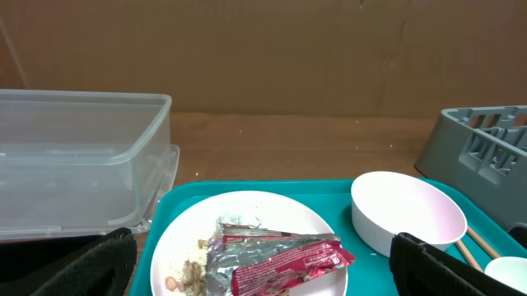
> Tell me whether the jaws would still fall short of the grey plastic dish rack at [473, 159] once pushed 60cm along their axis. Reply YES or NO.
NO
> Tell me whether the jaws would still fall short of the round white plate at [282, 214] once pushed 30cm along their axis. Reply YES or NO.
NO
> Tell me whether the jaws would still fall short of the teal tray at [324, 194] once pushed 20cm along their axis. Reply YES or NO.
YES
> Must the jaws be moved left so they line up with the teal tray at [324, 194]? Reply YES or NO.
NO
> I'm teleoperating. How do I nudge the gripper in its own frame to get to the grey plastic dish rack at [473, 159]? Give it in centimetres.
It's 28.4cm right, 9.9cm down and 24.8cm forward.
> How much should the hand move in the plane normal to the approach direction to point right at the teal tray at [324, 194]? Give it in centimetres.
It's 8.5cm right and 15.1cm down.
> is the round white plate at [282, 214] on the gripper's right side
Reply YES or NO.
YES
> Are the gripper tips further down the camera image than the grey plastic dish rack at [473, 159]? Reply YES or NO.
YES.
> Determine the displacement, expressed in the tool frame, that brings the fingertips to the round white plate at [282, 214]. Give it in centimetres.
It's 2.2cm right, 14.2cm down and 18.6cm forward.
